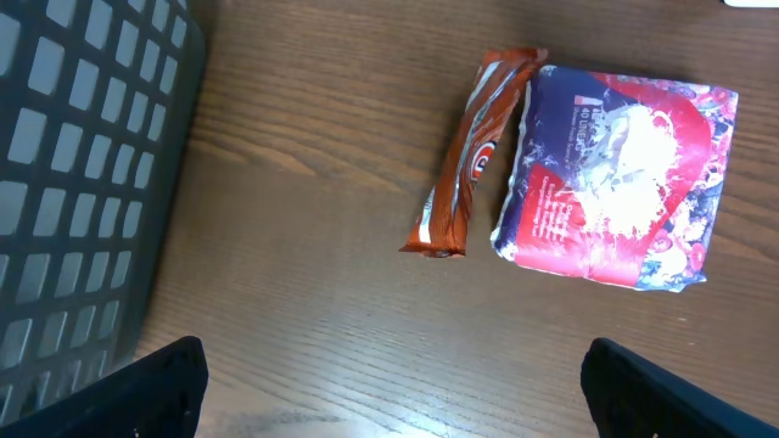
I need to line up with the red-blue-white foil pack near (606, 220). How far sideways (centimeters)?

That's 13 cm right.

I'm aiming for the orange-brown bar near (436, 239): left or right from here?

Right, no doubt.

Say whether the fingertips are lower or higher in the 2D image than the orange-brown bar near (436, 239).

The fingertips are lower in the 2D image.

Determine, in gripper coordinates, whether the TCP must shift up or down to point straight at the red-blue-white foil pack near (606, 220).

The gripper should go down.

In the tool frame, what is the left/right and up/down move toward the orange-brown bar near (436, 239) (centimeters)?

Go 3 cm right and 6 cm down.

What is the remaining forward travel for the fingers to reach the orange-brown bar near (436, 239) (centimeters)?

Looks like 16 cm.

